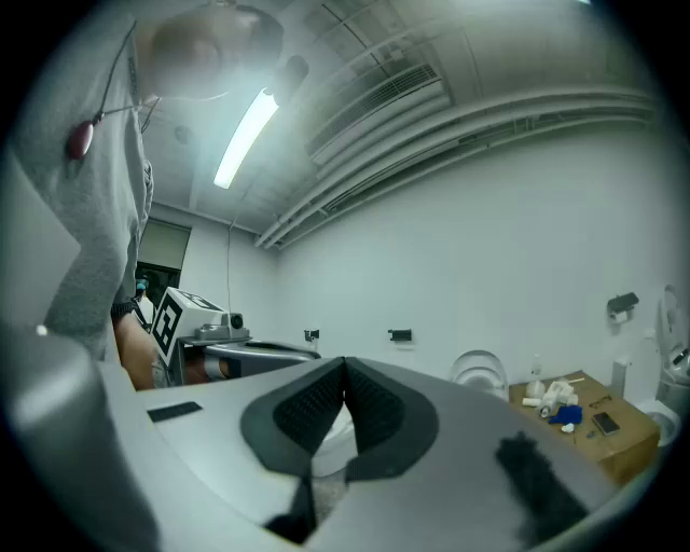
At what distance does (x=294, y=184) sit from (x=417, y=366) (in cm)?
239.8

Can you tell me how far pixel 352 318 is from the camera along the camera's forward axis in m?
1.645

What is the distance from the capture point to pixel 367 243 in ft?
5.578

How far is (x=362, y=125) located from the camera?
1092 millimetres

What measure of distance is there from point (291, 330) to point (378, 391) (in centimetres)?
249.6

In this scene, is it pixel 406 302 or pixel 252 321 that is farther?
pixel 252 321

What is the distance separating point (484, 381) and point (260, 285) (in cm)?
301.4

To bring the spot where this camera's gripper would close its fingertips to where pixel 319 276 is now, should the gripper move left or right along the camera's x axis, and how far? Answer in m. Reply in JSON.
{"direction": "left", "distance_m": 0.367}

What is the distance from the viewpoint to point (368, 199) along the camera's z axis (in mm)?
1805

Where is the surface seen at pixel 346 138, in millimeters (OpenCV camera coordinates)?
(-17, -1220, 1203)

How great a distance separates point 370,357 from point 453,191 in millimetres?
1706

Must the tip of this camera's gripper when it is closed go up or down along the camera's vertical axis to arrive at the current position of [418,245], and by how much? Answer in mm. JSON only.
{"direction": "up", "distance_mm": 312}

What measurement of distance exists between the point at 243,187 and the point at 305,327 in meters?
2.063

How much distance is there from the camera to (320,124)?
1.199 metres

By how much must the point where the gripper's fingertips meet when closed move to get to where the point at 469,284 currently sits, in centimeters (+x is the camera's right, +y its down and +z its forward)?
(90.1, 1.6, 93.2)

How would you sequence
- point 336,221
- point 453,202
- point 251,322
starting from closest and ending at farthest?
point 453,202, point 336,221, point 251,322

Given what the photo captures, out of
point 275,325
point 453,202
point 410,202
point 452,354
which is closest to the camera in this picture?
point 452,354

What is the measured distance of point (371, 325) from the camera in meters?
1.491

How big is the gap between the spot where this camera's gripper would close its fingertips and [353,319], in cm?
158.5

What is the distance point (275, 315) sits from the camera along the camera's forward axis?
2.633 meters

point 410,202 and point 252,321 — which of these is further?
point 252,321

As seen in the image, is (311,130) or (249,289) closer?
(311,130)

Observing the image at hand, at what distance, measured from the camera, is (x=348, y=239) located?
6.160ft

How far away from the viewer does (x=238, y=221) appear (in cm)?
235.4

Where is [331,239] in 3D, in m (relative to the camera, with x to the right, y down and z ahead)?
(-0.219, -0.453, 2.068)

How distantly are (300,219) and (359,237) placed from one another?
899mm

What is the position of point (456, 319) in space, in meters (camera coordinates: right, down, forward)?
(0.799, 0.332, 1.052)
